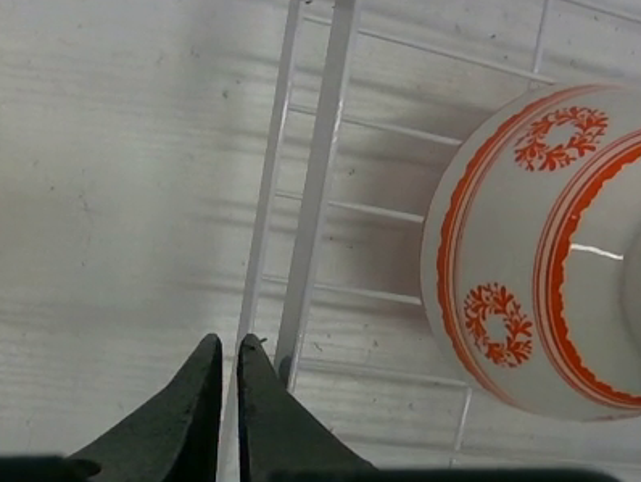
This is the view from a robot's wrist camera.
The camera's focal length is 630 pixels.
1. what is the distance from camera to the surface at column 487, row 239 minus the distance to the surface at column 253, row 429
Report lengths in inches. Round it.
About 4 inches.
2. what is the distance from camera to the surface at column 524, row 424 minus the distance to the surface at column 92, row 360
Report lengths in inches. Round it.
About 2 inches.
3. Taking 4 inches as the threshold, is the surface at column 55, row 392 beyond it from the camera?
Yes
4. What depth would a depth sensor at the camera report for the surface at column 239, row 10? Report lengths in inches. Round it.
That's 9 inches.
5. If you stretched a string from the surface at column 524, row 424 straight to the surface at column 247, row 5, how long would it be? Report lengths in inches. Round it.
Roughly 8 inches.
